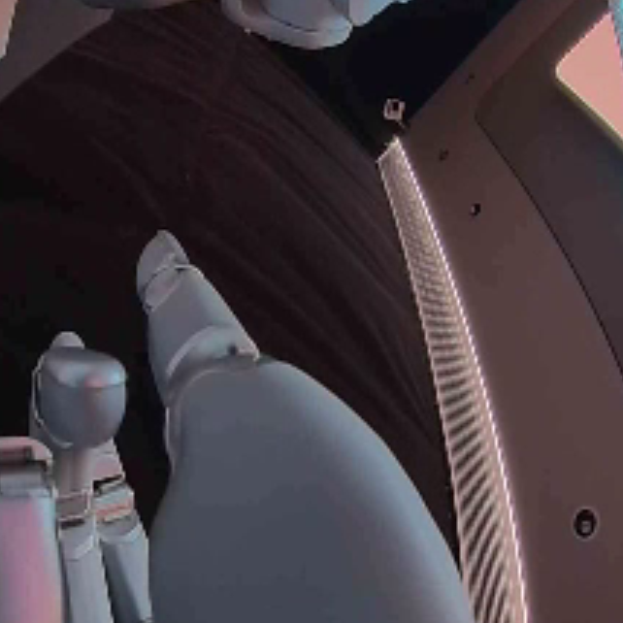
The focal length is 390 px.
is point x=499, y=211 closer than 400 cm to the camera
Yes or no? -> yes
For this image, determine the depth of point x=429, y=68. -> 323.6 cm
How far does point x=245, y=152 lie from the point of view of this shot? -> 153.1 cm
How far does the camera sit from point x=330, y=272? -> 155.7 cm
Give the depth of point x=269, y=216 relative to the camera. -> 139.2 cm
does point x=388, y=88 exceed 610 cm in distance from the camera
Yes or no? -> no
